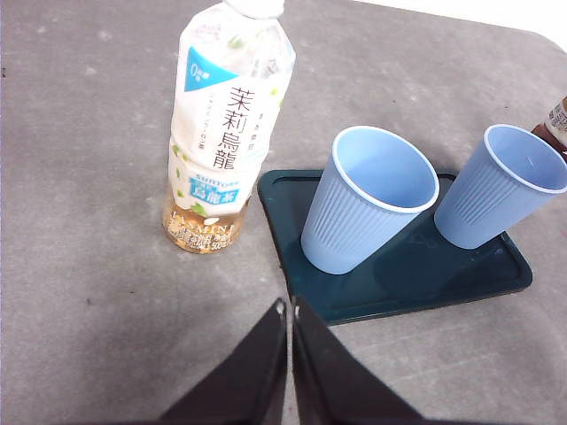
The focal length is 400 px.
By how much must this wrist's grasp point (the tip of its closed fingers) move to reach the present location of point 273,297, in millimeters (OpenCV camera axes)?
(-15, 39, 201)

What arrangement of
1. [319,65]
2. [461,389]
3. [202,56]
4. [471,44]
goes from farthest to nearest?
[471,44] → [319,65] → [461,389] → [202,56]

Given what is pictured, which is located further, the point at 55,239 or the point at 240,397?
the point at 55,239

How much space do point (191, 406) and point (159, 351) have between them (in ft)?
0.735

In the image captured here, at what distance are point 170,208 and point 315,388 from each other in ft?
0.809

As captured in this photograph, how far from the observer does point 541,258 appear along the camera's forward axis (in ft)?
1.488

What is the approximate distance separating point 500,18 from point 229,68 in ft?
2.909

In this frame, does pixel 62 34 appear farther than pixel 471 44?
No

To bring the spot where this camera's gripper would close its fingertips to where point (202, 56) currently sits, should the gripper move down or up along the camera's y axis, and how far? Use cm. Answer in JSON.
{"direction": "up", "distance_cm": 11.0}

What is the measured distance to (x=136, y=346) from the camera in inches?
10.70

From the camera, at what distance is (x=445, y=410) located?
0.309 meters

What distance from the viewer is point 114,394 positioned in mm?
251

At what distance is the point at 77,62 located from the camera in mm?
424

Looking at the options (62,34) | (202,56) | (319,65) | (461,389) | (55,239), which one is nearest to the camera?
(202,56)

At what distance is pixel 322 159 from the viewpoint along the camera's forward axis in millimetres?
447

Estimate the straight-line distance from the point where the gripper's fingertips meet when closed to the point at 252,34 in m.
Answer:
0.155

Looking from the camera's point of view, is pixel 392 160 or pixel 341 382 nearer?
pixel 341 382

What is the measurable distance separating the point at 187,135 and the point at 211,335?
0.144 m

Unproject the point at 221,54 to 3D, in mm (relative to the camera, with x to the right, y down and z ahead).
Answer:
(-36, -83, 211)

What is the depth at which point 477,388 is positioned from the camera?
32.9 cm

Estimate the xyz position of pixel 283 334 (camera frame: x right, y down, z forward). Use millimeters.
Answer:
(-2, 30, 99)

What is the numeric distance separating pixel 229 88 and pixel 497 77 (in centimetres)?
67.0

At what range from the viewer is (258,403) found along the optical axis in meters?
0.075

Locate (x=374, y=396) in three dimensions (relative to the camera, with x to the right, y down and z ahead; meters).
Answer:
(0.015, 0.033, 0.072)

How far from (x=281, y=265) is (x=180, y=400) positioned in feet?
0.895

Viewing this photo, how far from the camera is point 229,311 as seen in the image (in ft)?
1.005

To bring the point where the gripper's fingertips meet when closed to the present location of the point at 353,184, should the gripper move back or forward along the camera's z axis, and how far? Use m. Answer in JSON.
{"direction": "forward", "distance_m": 0.143}
